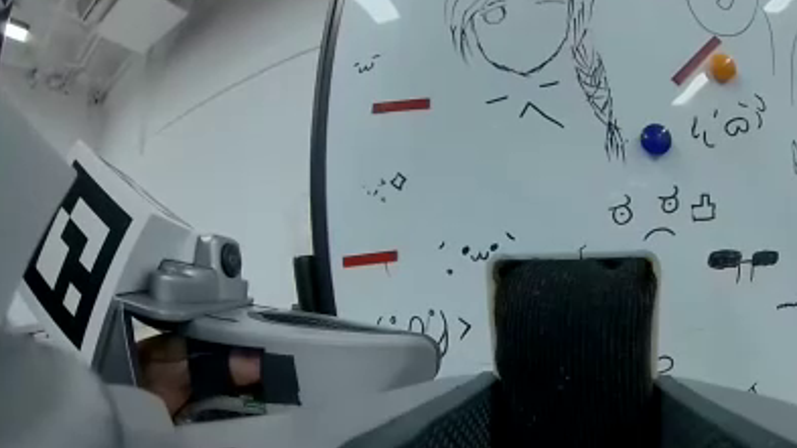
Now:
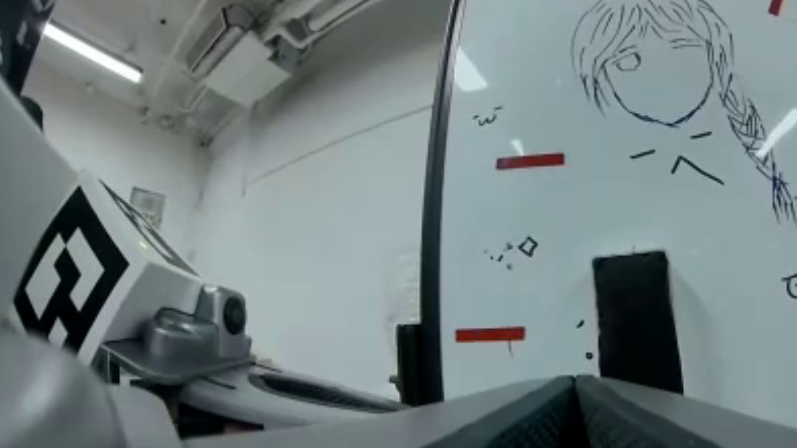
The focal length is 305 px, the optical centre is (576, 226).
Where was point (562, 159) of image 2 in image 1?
[428, 103]
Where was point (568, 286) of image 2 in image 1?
[432, 215]
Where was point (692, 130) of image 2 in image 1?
[542, 79]
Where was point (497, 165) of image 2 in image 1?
[373, 109]
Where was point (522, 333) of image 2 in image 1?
[395, 255]
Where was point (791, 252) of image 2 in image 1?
[619, 186]
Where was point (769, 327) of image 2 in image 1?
[596, 247]
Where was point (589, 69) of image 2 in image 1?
[458, 21]
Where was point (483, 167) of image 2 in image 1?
[361, 111]
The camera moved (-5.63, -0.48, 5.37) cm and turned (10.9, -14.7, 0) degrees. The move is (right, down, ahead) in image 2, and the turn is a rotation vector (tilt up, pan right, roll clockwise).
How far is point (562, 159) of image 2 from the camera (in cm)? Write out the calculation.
Match in image 1: (428, 103)
Lens distortion: too large to triangulate
Depth by eye ≈ 25.8 cm
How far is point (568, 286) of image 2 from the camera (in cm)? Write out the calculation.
Match in image 1: (432, 215)
Lens distortion: too large to triangulate
Depth by eye ≈ 23.5 cm
